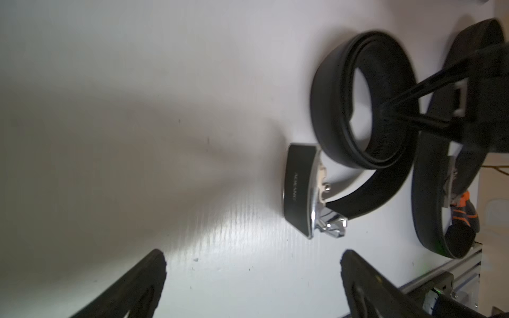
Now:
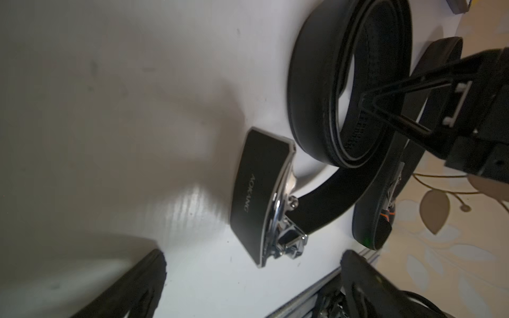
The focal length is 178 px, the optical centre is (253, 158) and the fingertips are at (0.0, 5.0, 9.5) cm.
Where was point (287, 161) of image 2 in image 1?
[316, 156]
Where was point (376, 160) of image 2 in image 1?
[406, 158]
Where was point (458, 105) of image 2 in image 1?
[461, 99]
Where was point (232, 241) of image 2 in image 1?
[291, 239]
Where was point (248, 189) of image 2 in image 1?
[294, 184]
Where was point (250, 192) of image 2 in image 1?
[295, 185]
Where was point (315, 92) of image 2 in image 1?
[330, 115]
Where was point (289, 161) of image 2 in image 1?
[317, 156]
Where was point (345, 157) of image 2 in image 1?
[371, 160]
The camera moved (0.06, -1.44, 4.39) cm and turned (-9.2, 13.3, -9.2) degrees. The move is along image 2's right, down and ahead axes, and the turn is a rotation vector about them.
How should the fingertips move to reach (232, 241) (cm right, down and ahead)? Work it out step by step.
Match in image 1: (291, 239)
Lens distortion: small
Corrected for the turn = (291, 239) rotated by (9.2, -13.3, 9.2) degrees = (238, 207)
Disparity in y = 207 - 241 = -34 px
Pixels from centre = 207 - 158 = 49 px
Depth = (focal length * move down - pixels from centre * move ahead) / disparity = (178 * (-1.44) - 49 * 4.39) / (-34) = (-256.32 - 215.11) / (-34) = -471.43 / (-34) = 13.9 cm
Right of the camera: about -1.6 cm
Down from the camera: about 6.1 cm
Offset = (right, down, depth) - fingertips = (-1.6, 6.1, 13.9) - (0.0, 5.0, 9.5) = (-1.6, 1.1, 4.4) cm
If I closed now, would that point be between the fingertips? no
